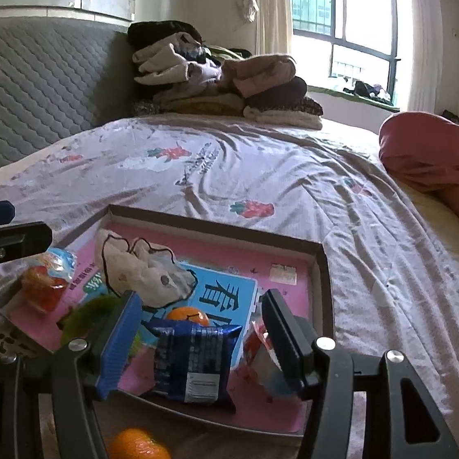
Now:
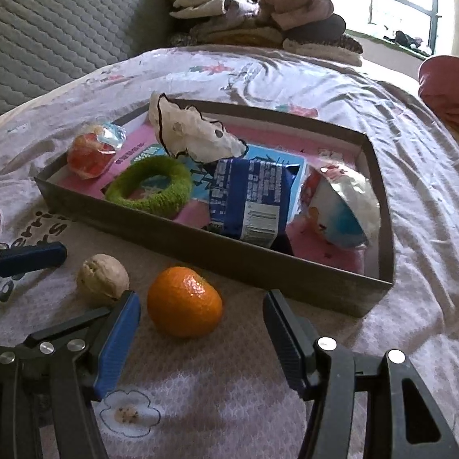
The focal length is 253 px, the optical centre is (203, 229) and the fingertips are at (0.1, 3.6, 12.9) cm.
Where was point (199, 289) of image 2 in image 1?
[149, 454]
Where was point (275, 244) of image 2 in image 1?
[217, 403]
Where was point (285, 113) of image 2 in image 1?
[238, 226]
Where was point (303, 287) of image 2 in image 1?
[242, 438]
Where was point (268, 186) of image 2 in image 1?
[209, 355]
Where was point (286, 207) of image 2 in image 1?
[226, 372]
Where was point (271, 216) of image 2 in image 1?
[212, 383]
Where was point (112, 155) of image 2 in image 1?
[63, 288]
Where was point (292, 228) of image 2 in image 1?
[236, 374]
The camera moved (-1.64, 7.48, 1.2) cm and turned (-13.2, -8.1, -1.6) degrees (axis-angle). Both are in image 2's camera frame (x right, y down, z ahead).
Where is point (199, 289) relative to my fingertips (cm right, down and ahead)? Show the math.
Same point in image 1: (149, 454)
Lens distortion: too large to triangulate
Depth ≈ 12.0 cm
Right of the camera = (x - centre x) × depth / focal length = (199 - 203) × 12.0 / 253 = -0.2 cm
Down from the camera = (y - centre y) × depth / focal length = (289 - 229) × 12.0 / 253 = 2.8 cm
From the fingertips = (right, down, depth) - fingertips = (-0.2, 2.8, 12.0) - (0.1, 3.6, 12.9) = (-0.3, -0.8, -0.9) cm
If I closed now, would that point be between the fingertips? yes
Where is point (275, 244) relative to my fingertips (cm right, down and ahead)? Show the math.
Same point in image 1: (217, 403)
Lens distortion: too large to triangulate
Depth ≈ 15.0 cm
Right of the camera = (x - centre x) × depth / focal length = (275 - 203) × 15.0 / 253 = 4.3 cm
Down from the camera = (y - centre y) × depth / focal length = (244 - 229) × 15.0 / 253 = 0.9 cm
From the fingertips = (right, down, depth) - fingertips = (4.3, 0.9, 15.0) - (0.1, 3.6, 12.9) = (4.2, -2.7, 2.1) cm
If I closed now, would that point be between the fingertips? no
